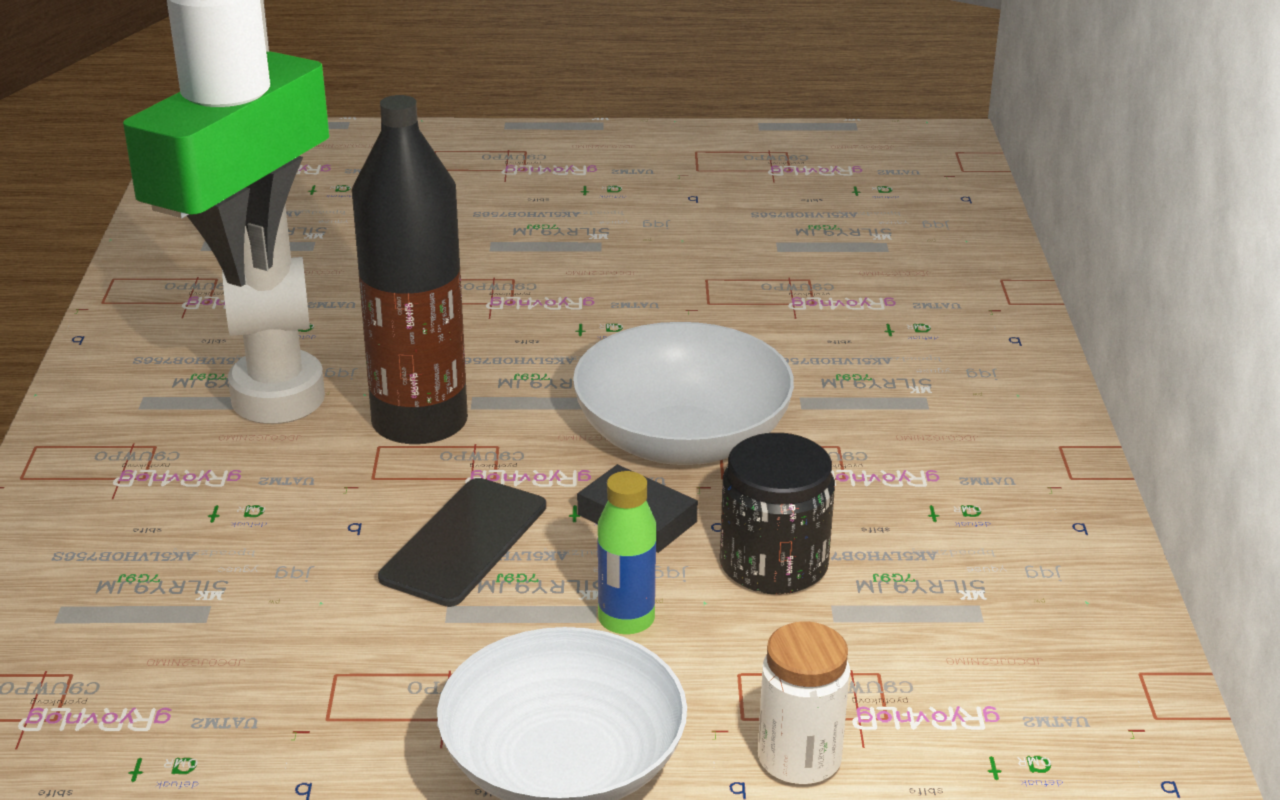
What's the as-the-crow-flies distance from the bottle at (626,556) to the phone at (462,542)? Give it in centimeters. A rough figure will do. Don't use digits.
Eighteen centimetres.
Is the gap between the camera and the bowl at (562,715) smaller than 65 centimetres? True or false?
False.
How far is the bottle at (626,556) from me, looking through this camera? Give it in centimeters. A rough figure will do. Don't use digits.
One hundred forty-one centimetres.
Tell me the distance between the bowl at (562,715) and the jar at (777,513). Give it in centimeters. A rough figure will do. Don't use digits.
Twenty-three centimetres.
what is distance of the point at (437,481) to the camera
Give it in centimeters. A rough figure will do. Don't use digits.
One hundred sixty-two centimetres.
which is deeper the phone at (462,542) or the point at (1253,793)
The phone at (462,542).
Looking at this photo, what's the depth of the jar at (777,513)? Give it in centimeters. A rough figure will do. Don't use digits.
One hundred forty-four centimetres.
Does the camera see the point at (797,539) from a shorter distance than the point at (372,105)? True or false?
True.
